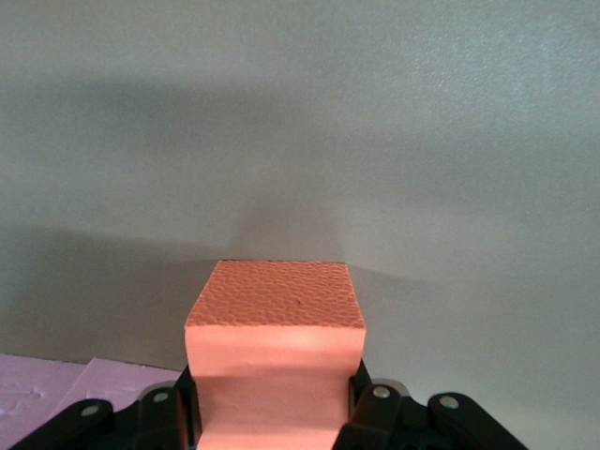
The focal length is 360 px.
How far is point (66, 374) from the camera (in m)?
0.186
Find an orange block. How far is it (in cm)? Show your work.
Pixel: (276, 330)
Endpoints: (187, 355), (361, 355)
Size in pixels = 361 - 187 = 174 px
True size: about 5.9 cm
Distance = focal length * true size / size in pixels = 360 * 5.9 / 174 = 12.2 cm
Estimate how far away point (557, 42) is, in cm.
13.9
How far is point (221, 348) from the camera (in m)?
0.122
